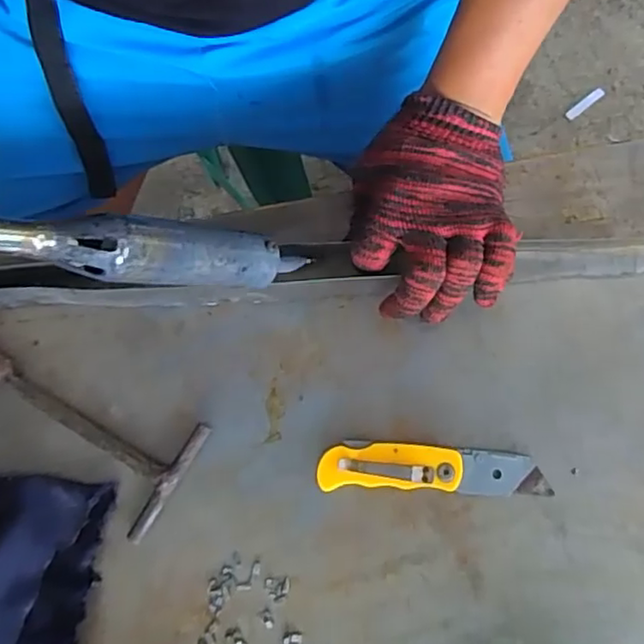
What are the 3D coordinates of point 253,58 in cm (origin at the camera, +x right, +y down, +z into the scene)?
(-5.1, -20.5, 44.9)

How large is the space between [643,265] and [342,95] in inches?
10.44

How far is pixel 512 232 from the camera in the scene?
14.29 inches

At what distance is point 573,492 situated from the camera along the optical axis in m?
0.383

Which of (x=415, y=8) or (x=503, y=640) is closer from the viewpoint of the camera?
(x=503, y=640)

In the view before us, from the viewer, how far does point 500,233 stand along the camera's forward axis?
362mm

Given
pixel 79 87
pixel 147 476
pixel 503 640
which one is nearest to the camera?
pixel 503 640

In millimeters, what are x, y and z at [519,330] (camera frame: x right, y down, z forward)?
(137, 3, 403)

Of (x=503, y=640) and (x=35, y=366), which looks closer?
(x=503, y=640)

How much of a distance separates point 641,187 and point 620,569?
25.6 centimetres

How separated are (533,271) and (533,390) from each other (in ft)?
0.267

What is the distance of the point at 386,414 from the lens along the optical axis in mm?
406

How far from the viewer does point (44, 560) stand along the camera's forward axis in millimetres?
410

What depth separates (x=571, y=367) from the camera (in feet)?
1.291

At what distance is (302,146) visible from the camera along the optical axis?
50.6cm

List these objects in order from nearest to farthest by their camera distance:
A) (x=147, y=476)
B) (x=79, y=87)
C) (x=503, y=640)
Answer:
(x=503, y=640)
(x=147, y=476)
(x=79, y=87)

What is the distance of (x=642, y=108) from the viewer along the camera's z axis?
46.18 inches

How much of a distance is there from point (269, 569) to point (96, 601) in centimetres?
10.7

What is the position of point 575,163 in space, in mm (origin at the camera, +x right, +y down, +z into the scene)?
(190, -119, 419)

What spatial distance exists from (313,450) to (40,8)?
37.0cm

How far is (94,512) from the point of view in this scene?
16.31 inches

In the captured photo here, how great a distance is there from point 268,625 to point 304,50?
1.295 ft

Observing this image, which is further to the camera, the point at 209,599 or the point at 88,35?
the point at 88,35
